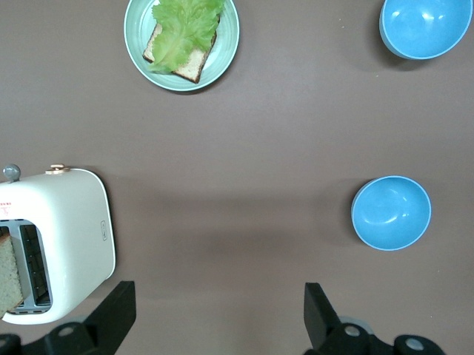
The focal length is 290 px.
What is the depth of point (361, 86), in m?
0.51
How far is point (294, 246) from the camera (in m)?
0.57
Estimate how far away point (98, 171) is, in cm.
55.9
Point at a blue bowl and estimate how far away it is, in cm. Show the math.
Location: (392, 205)
Endpoints: (391, 176), (391, 250)
Size in the image = 250 - 176 = 74 px
Physical size ≈ 13.3 cm
Depth = focal length × physical size / size in the image = 290 × 13.3 / 74 = 52.1 cm
